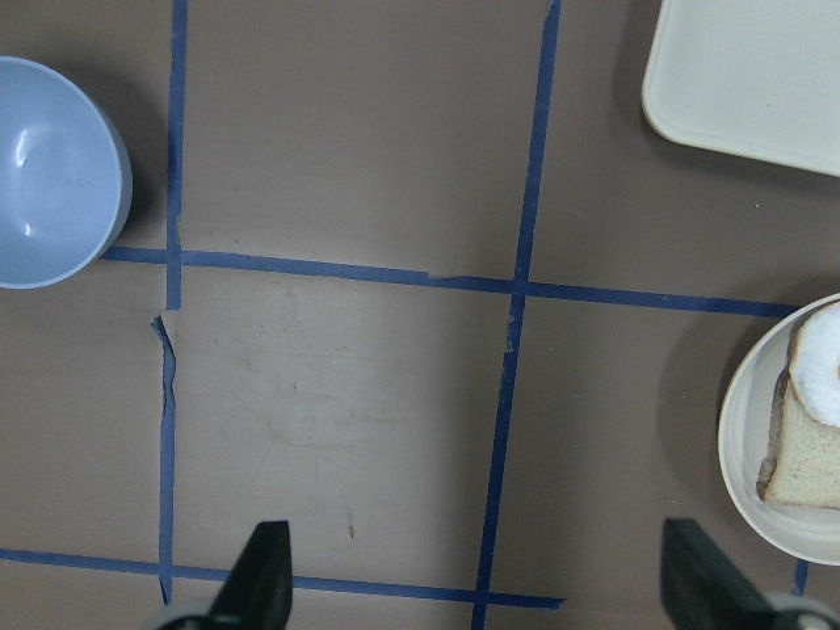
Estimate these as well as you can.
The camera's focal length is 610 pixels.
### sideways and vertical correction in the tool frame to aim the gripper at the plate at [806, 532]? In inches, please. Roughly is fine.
10 inches to the right / 5 inches down

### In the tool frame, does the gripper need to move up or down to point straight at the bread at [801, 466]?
down

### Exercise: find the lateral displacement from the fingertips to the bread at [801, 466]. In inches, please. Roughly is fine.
10 inches to the right

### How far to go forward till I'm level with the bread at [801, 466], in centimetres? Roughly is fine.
approximately 26 centimetres

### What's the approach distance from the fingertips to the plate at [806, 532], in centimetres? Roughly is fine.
approximately 27 centimetres

